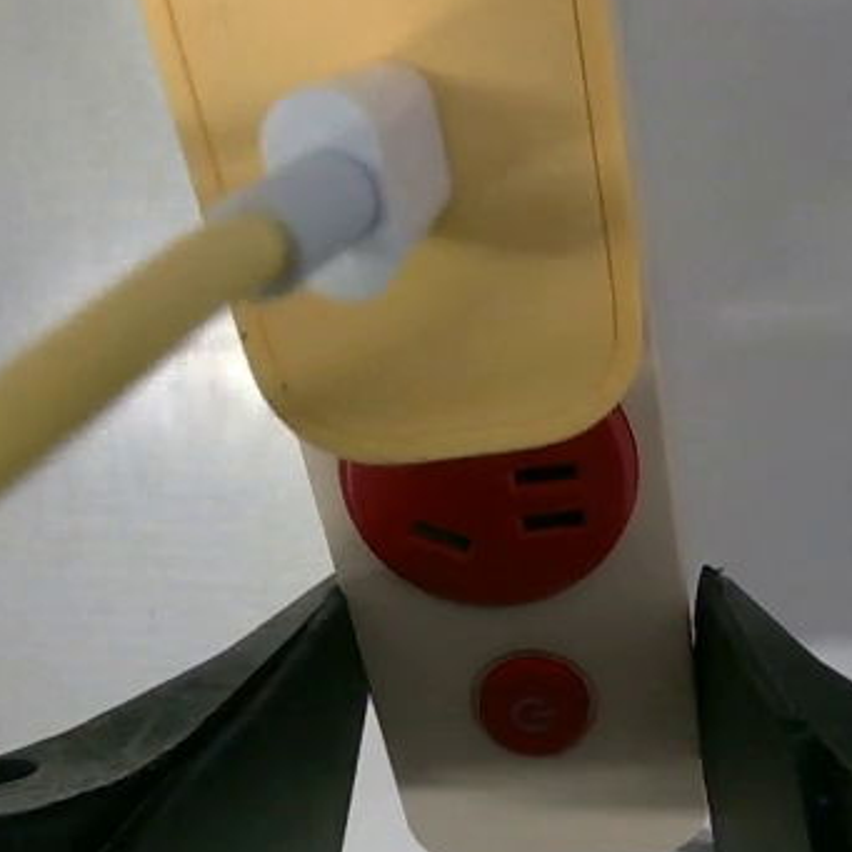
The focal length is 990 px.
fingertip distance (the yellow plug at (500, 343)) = 5.8 cm
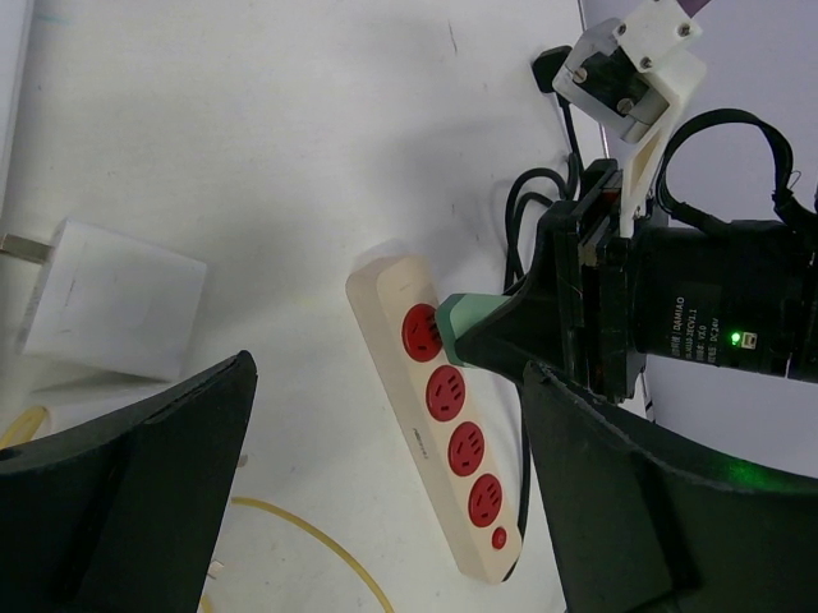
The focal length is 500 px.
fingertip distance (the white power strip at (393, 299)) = 15.3 cm
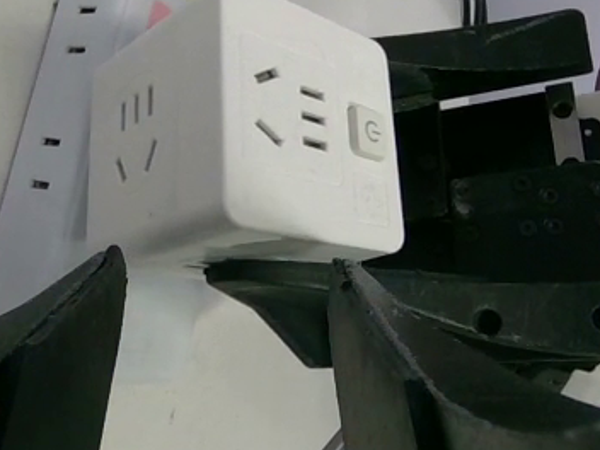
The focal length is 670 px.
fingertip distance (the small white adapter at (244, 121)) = 3.3 cm
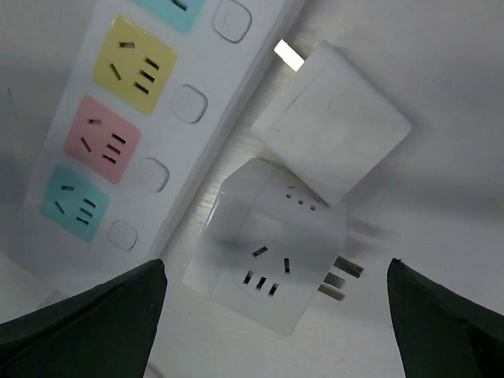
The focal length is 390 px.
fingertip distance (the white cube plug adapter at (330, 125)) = 7.1 cm
